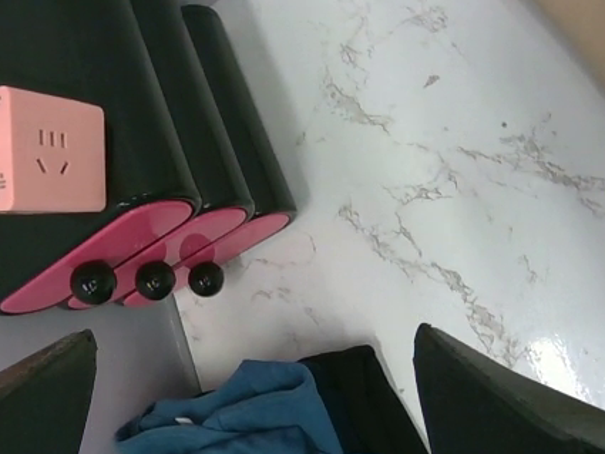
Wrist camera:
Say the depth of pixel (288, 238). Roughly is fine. Approximately 47cm
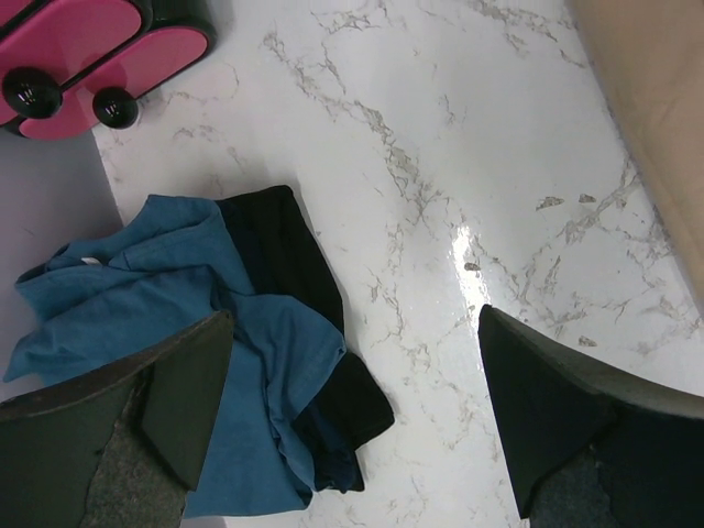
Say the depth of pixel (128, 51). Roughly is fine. Approximately 28cm
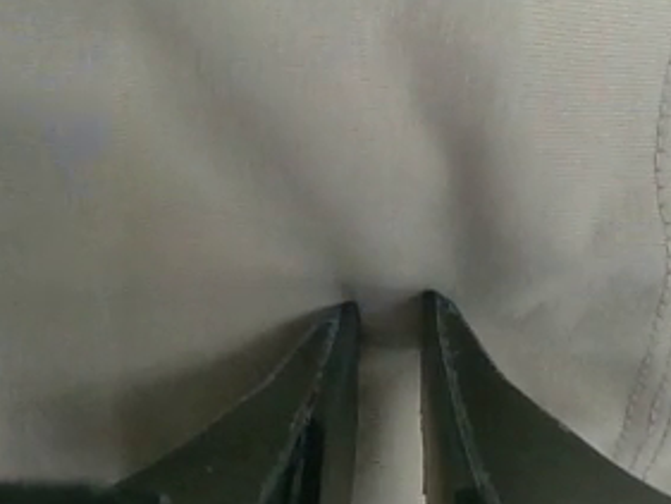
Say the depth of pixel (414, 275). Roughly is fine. Approximately 14cm
